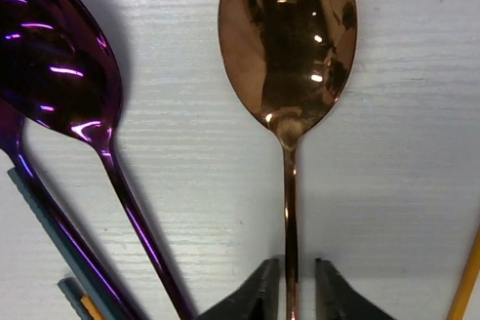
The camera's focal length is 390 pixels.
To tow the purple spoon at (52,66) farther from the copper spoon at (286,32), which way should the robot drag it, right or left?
Left.
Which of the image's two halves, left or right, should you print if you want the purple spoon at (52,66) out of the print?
Right.
